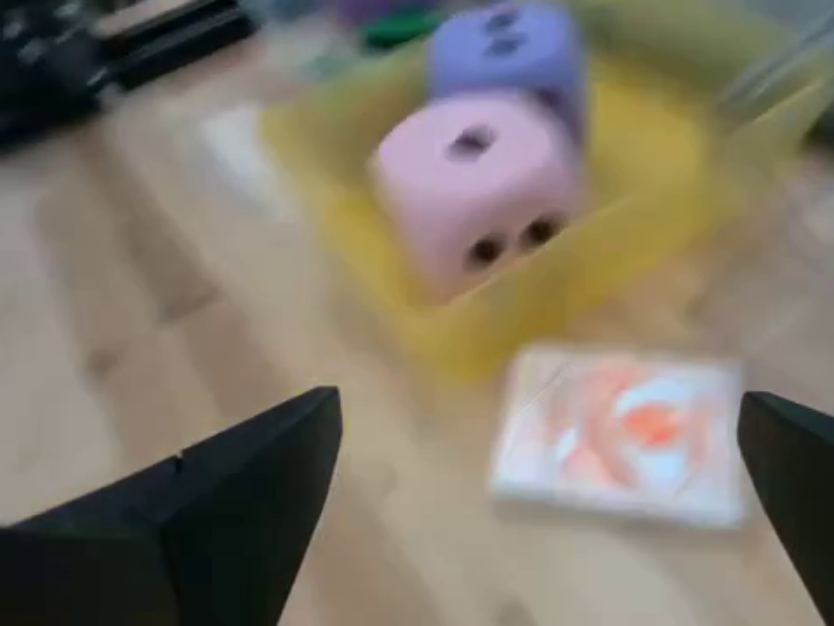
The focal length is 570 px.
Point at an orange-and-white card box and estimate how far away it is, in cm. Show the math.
Pixel: (619, 432)
Edge pixels: (615, 511), (633, 354)
Span in pixels = √((633 − 615)² + (511 − 354)²) = 158 px
Physical span ≈ 6.6 cm
Depth = focal length × physical span / span in pixels = 570 × 6.6 / 158 = 23.8 cm
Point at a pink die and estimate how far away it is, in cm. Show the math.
Pixel: (473, 166)
Edge pixels: (396, 226), (565, 132)
Span in pixels = √((565 − 396)² + (226 − 132)²) = 193 px
Physical span ≈ 8.2 cm
Depth = focal length × physical span / span in pixels = 570 × 8.2 / 193 = 24.2 cm
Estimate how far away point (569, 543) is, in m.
0.22
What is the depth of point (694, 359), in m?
0.26
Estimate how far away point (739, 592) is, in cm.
20.1
